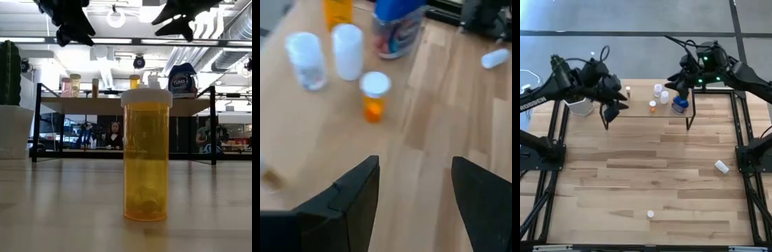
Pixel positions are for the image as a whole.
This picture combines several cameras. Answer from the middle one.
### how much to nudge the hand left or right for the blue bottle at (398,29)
1.2cm to the left

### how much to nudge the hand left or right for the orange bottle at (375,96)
3.4cm to the left

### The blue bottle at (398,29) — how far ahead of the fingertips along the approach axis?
19.6cm

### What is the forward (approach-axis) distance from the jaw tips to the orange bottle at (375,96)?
11.8cm

